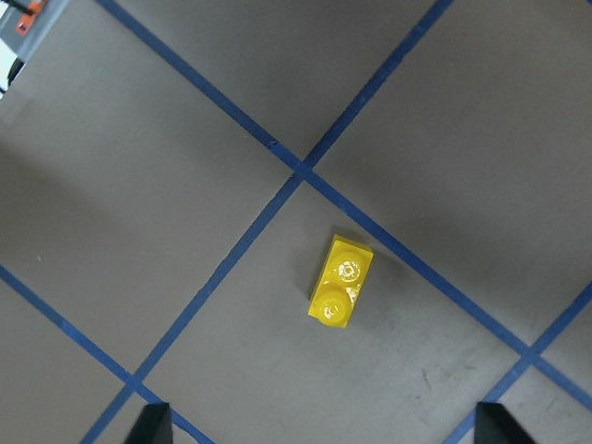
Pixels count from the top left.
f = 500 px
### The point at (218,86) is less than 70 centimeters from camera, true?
Yep

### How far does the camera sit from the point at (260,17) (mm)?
About 404 millimeters

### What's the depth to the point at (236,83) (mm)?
About 410 millimeters

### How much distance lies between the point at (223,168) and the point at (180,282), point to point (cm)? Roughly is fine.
About 10 centimeters

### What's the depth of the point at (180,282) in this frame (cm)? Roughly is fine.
About 43 centimeters

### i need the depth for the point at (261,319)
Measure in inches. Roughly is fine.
About 17 inches

